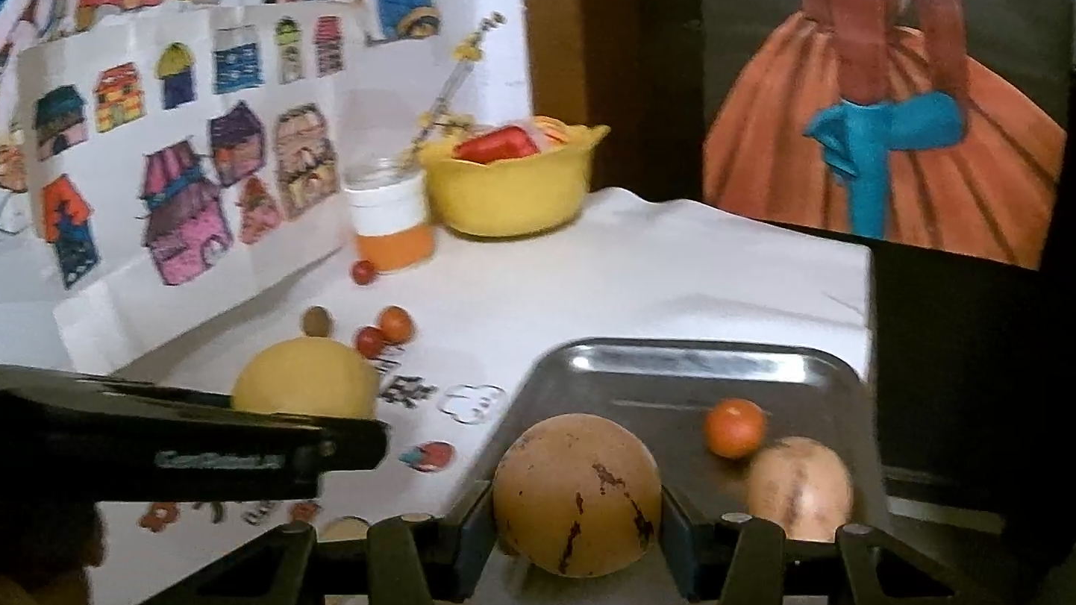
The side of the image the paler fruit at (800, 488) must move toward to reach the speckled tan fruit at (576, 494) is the left.
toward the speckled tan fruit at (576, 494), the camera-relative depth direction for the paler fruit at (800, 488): closer
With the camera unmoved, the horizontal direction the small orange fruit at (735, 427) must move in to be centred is left.
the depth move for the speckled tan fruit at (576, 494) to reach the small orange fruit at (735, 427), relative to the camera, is farther
